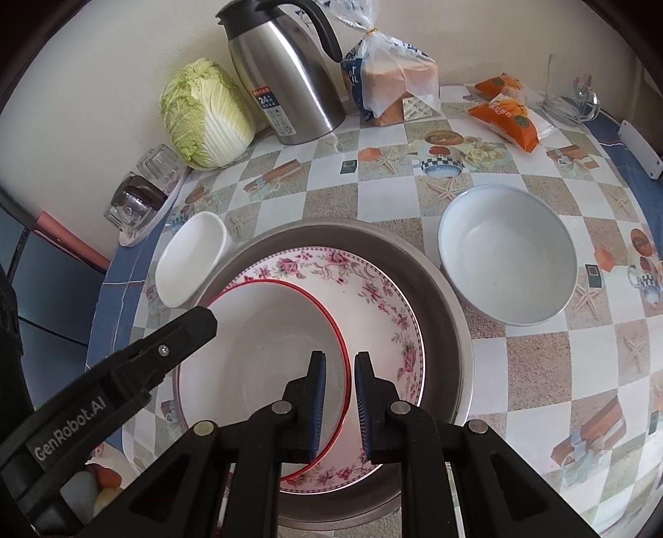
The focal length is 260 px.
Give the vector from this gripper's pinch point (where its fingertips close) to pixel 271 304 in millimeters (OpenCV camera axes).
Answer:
(-39, -29, 15)

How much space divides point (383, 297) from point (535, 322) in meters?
0.11

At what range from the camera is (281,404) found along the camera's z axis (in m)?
0.08

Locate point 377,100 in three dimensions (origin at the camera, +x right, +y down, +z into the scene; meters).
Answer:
(0.054, -0.249, 0.259)

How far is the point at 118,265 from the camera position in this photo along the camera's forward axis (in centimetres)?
45.3

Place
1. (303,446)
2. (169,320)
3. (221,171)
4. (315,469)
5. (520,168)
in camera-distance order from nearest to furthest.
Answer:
(303,446)
(315,469)
(520,168)
(169,320)
(221,171)

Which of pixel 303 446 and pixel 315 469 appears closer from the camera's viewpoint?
pixel 303 446

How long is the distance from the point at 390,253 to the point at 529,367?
0.492 feet

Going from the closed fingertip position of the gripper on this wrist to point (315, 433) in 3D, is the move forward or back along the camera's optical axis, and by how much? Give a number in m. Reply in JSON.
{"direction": "back", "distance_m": 0.059}

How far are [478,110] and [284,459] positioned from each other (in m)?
0.41

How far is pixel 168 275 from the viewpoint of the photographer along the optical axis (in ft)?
0.87

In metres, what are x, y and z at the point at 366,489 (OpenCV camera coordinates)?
(0.019, 0.120, 0.119)

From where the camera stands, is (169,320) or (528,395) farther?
(169,320)

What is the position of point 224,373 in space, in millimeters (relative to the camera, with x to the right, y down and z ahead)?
(-72, 52, 146)

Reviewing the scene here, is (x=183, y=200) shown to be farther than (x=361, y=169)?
Yes

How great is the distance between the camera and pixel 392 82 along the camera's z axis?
23.1 centimetres

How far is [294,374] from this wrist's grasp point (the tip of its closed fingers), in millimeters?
32

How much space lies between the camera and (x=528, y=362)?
0.521 ft

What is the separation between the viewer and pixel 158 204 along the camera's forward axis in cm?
41.9

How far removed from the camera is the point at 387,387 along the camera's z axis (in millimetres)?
92

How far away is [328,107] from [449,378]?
1.288 feet

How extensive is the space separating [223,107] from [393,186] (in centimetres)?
29.9

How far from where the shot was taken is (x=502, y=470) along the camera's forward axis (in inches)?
1.82

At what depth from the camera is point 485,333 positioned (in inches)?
7.13

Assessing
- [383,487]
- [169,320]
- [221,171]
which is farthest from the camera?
[221,171]

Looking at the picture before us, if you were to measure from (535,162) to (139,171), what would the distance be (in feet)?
2.72

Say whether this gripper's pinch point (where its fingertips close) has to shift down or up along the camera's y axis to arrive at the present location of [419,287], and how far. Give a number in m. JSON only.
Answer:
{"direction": "up", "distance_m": 0.039}
